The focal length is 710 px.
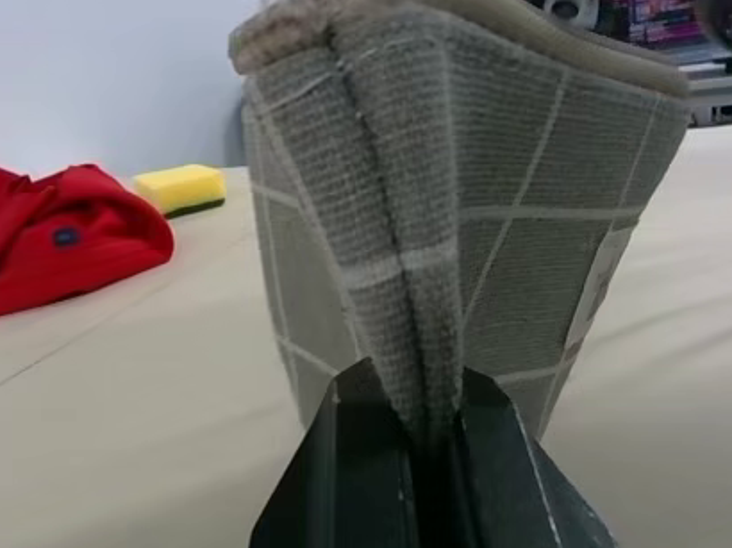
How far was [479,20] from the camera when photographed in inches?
3.07

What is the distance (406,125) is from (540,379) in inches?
3.50

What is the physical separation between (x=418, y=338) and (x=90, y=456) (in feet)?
0.668

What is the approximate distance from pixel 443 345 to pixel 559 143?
0.175ft

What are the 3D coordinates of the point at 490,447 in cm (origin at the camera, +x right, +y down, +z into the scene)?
(1.2, 1.7, 6.6)

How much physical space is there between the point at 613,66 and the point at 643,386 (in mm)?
150

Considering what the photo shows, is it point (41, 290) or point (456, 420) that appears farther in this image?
point (41, 290)

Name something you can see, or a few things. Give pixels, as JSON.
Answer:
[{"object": "pouch", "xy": [474, 195]}]

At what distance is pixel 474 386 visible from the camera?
0.075m

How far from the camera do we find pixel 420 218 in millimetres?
68

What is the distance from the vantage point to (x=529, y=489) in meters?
0.063

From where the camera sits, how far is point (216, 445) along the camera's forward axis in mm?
231

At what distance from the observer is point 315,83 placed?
0.068 m

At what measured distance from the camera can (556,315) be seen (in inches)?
5.49

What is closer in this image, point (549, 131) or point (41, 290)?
point (549, 131)

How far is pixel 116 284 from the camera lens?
17.95 inches

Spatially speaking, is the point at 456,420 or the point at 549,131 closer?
the point at 456,420

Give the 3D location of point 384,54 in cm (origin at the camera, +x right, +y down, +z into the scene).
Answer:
(0.2, -2.0, 6.8)
